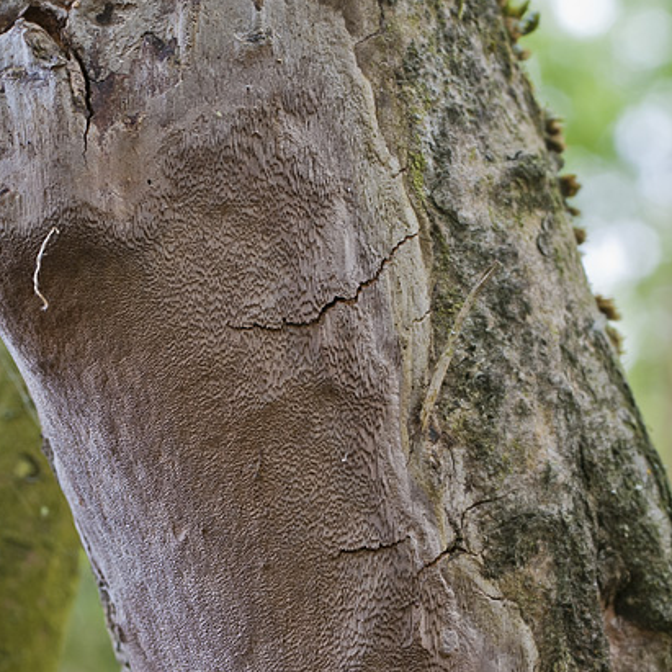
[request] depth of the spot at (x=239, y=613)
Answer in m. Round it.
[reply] About 0.27 meters
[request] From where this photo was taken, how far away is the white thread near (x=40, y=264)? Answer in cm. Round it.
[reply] About 27 centimeters
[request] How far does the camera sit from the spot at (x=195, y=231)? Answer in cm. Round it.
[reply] About 27 centimeters
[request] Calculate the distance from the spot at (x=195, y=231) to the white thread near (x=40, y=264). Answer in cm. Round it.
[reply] About 3 centimeters
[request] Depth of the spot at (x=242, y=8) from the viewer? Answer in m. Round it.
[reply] About 0.27 meters
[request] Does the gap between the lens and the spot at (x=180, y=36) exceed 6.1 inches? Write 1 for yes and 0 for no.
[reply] 1
